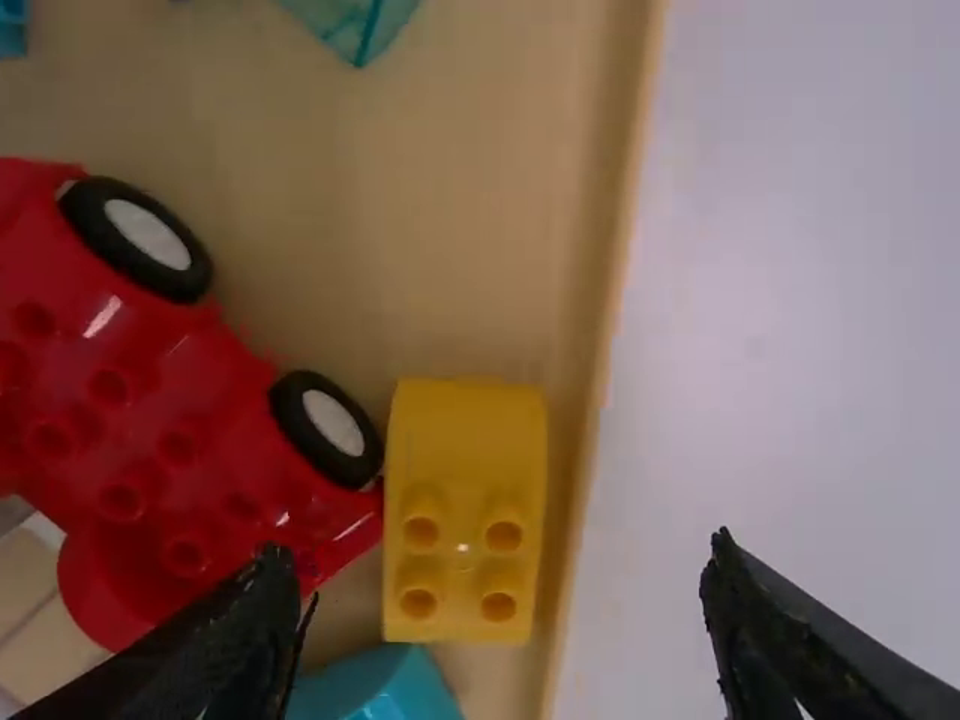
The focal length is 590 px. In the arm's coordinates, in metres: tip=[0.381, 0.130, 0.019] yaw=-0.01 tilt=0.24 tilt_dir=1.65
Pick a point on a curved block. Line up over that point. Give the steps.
Curved block: pixel (392, 681)
Where the gripper would land: (497, 518)
Gap right in the image ~ -0.024 m
Gap up in the image ~ -0.043 m
Image right, in the arm's axes = (cos(yaw), sin(yaw)) = (cos(-0.01), sin(-0.01)) = (1.000, -0.010)
Image up, in the arm's axes = (-sin(yaw), cos(yaw)) = (0.010, 1.000)
Move = gap right * image right + gap up * image up = -0.024 * (1.000, -0.010) + (-0.043) * (0.010, 1.000) = (-0.024, -0.043) m
Goal = tip + move = (0.381, 0.130) + (-0.024, -0.043) = (0.357, 0.087) m
Length of the move = sqrt((-0.024)**2 + (-0.043)**2) = 0.049 m
Lined up already (within 0.02 m)? 0.049 >= 0.02, so no
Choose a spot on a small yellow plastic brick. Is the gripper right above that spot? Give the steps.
Small yellow plastic brick: pixel (465, 441)
Where the gripper would land: (497, 518)
Gap right in the image ~ -0.006 m
Gap up in the image ~ 0.015 m
Image right, in the arm's axes = (cos(yaw), sin(yaw)) = (cos(-0.01), sin(-0.01)) = (1.000, -0.010)
Image up, in the arm's axes = (-sin(yaw), cos(yaw)) = (0.010, 1.000)
Move = gap right * image right + gap up * image up = -0.006 * (1.000, -0.010) + 0.015 * (0.010, 1.000) = (-0.006, 0.015) m
Goal = tip + move = (0.381, 0.130) + (-0.006, 0.015) = (0.375, 0.145) m
Length of the move = sqrt((-0.006)**2 + 0.015**2) = 0.016 m
Lined up (within 0.02 m)? 0.016 < 0.02, so yes
